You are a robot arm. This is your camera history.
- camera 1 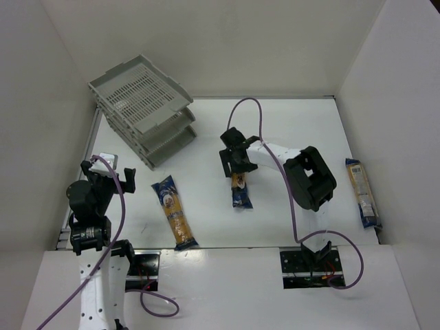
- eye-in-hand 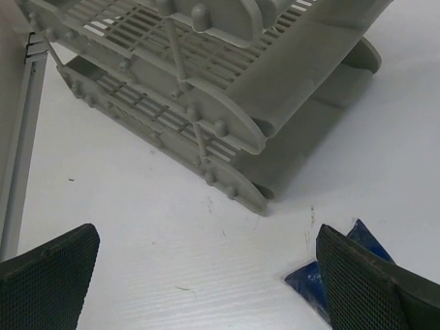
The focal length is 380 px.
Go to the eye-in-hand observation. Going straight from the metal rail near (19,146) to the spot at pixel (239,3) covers 424 millimetres.
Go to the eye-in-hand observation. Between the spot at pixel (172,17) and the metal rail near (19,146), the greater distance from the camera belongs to the metal rail near (19,146).
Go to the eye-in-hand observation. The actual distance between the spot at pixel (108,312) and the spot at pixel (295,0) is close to 306 millimetres.
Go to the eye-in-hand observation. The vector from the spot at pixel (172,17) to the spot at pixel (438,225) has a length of 306 millimetres.
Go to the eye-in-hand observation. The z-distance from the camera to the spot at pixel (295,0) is 222 millimetres.
